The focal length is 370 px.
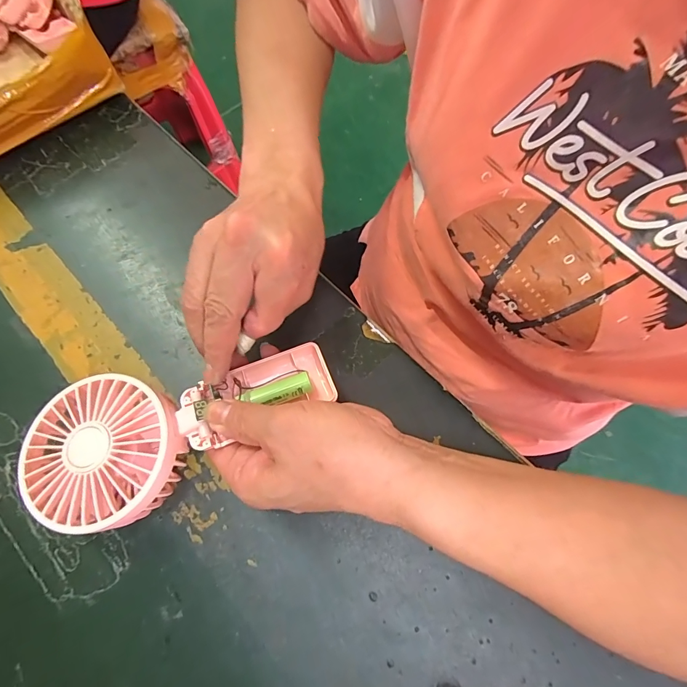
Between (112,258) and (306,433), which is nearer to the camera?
(306,433)

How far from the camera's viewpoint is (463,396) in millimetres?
357

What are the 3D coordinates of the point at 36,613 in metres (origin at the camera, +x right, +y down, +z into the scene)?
(-0.185, 0.163, 0.215)

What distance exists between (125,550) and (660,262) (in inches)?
13.00

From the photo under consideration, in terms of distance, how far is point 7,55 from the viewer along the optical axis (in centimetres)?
39.9

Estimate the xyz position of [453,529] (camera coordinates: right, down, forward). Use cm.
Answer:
(5.2, 8.8, 17.6)

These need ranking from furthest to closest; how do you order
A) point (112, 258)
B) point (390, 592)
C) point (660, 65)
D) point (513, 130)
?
point (112, 258) → point (390, 592) → point (513, 130) → point (660, 65)

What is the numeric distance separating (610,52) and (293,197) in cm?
16.8

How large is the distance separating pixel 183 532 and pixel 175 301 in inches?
6.70

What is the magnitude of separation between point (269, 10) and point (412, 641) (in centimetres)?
42.3

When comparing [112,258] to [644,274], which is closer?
[644,274]

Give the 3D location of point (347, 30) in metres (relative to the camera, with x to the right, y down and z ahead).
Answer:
(0.002, -0.225, 0.274)

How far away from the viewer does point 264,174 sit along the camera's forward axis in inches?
9.84

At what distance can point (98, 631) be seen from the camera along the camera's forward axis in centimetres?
21.2

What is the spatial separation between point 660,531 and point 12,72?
0.67 m

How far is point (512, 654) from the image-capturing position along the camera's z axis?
0.21 m

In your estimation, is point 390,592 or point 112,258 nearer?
point 390,592

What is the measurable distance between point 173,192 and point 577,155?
1.015 feet

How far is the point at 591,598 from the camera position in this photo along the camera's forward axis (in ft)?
0.56

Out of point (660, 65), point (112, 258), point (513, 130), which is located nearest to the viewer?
point (660, 65)

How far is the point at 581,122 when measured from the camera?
0.598ft

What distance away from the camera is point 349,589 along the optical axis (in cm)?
22.3

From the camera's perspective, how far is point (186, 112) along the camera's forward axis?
4.010 feet
